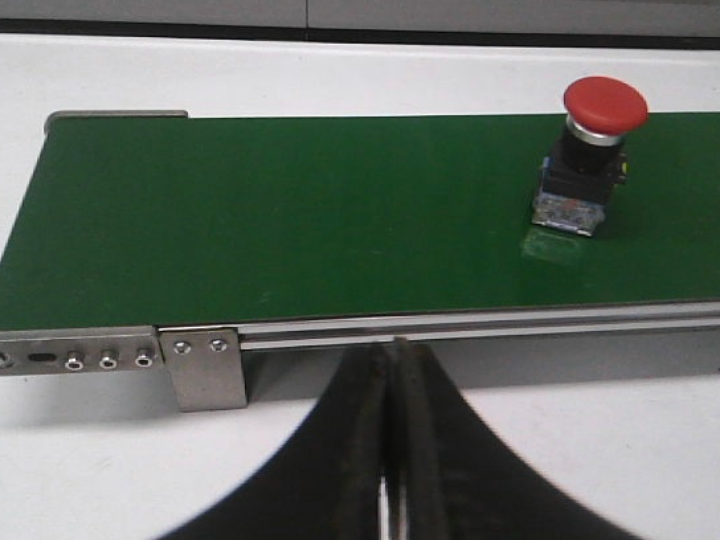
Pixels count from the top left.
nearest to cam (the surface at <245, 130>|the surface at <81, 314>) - the surface at <81, 314>
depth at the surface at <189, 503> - 311 mm
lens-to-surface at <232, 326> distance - 293 mm
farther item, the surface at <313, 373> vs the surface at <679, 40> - the surface at <679, 40>
